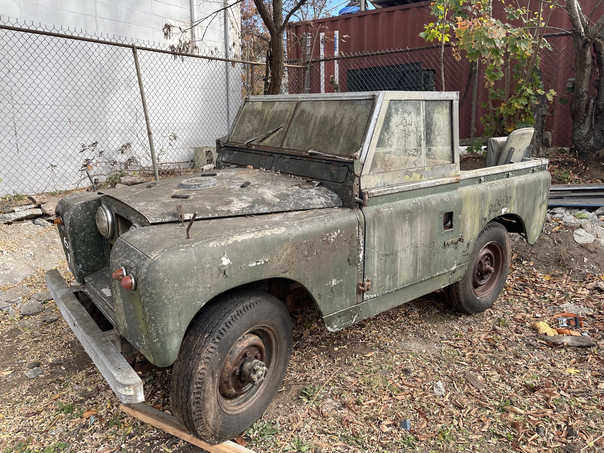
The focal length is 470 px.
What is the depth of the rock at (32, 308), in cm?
424.6
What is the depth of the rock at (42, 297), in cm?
453.9
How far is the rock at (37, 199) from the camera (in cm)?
625.8
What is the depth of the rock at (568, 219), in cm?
581.2
